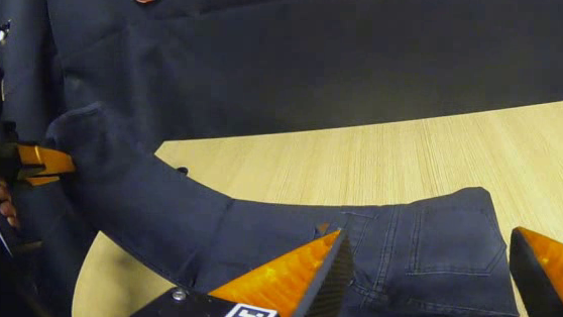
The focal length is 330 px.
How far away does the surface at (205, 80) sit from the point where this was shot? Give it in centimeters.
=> 73.2 cm, roughly.
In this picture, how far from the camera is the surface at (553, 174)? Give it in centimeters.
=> 38.1 cm or so.
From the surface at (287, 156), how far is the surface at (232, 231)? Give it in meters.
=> Approximately 0.233 m.
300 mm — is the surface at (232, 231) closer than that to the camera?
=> no
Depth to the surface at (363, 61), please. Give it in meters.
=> The surface at (363, 61) sits about 0.573 m away.
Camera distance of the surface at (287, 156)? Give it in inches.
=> Looks like 27.2 in.
